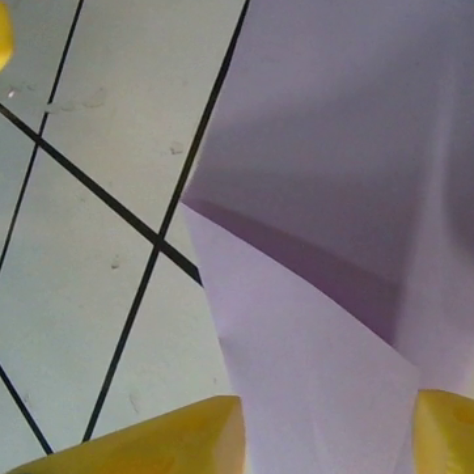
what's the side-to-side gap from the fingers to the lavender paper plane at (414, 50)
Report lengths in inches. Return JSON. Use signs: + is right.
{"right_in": 0.8}
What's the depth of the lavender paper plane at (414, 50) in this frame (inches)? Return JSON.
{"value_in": 4.7}
